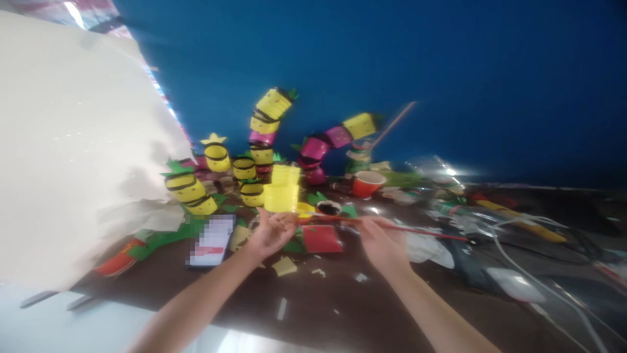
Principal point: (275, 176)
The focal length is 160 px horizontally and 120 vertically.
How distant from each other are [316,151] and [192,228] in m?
0.407

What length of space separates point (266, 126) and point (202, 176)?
0.927ft

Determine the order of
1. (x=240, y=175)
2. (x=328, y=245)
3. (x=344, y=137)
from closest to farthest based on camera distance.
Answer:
(x=328, y=245)
(x=344, y=137)
(x=240, y=175)

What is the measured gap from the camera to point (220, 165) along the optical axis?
407mm

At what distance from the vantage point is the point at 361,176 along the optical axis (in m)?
0.441

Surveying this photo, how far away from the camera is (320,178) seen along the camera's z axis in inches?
19.53

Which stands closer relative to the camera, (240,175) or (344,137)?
(344,137)

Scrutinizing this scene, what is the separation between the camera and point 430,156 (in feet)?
1.339

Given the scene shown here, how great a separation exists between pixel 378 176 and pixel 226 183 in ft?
1.514

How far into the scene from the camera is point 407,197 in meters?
0.431

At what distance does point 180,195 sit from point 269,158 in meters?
0.248

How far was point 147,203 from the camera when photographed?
0.401m

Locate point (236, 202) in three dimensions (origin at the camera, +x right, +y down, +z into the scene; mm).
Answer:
(-121, 108, 481)

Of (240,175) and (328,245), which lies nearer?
(328,245)

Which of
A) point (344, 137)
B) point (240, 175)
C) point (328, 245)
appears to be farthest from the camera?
point (240, 175)

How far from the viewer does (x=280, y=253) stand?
333 millimetres

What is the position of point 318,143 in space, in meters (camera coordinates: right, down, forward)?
(0.108, -0.109, 0.396)

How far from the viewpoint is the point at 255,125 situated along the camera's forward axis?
0.397 meters

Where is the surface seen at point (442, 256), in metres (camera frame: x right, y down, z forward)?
(0.322, 0.207, 0.302)

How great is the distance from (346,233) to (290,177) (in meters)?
0.214

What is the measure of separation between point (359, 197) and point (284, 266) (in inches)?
12.81

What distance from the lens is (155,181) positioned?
438 millimetres
